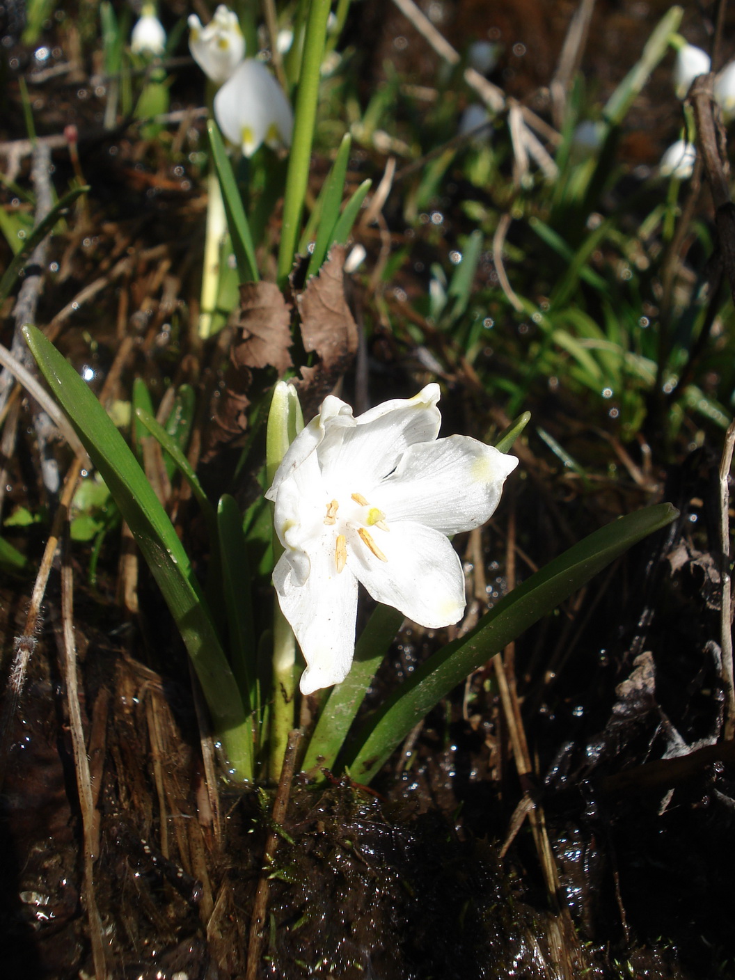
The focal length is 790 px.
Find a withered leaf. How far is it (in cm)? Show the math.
Location: (326, 331)
Edge pixels: (310, 415), (335, 247)
Size in the image = √((335 - 310)² + (415 - 247)²) = 170 px
Real size ≈ 2.6 cm
Distance = focal length · real size / size in the image = 790 · 2.6 / 170 = 12.1 cm
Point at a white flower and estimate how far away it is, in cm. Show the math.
Location: (374, 523)
Edge pixels: (301, 690), (436, 384)
Size in the image = √((436 - 301)² + (690 - 384)²) = 334 px
Real size ≈ 4.0 cm
Distance = focal length · real size / size in the image = 790 · 4.0 / 334 = 9.5 cm
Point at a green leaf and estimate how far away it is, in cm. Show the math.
Location: (153, 550)
Edge pixels: (31, 326), (251, 777)
Size in the image = √((251 - 31)² + (777 - 326)²) = 502 px
Real size ≈ 6.0 cm
Distance = focal length · real size / size in the image = 790 · 6.0 / 502 = 9.4 cm
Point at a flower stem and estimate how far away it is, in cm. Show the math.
Location: (281, 691)
Edge pixels: (278, 601), (278, 781)
Size in the image = 781 - 601 = 180 px
Real size ≈ 2.4 cm
Distance = focal length · real size / size in the image = 790 · 2.4 / 180 = 10.5 cm
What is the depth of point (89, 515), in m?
0.135
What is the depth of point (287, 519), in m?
0.082
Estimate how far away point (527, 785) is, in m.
0.116
